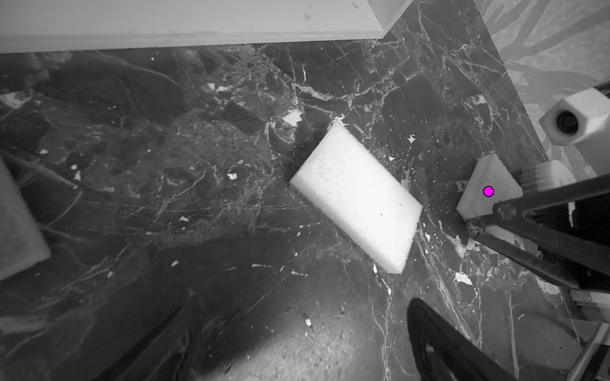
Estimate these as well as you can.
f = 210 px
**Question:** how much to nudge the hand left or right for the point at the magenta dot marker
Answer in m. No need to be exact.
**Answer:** 0.23 meters right.

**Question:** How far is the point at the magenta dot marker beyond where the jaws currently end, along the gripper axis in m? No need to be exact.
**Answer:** 0.17 meters.

